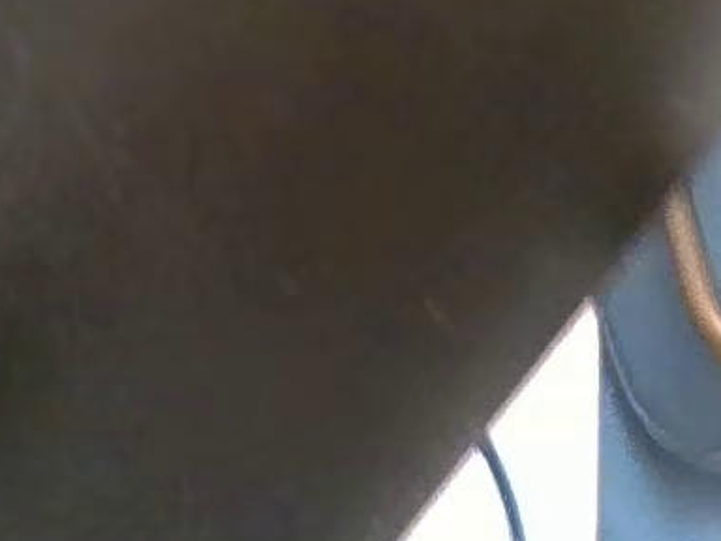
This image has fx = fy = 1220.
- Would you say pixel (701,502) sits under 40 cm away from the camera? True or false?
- false
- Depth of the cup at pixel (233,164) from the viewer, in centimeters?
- about 8.7 cm
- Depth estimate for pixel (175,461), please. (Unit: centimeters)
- about 10.7 cm
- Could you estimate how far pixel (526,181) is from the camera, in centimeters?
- about 9.1 cm
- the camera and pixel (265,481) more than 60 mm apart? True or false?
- true
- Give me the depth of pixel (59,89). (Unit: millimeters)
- about 87 mm
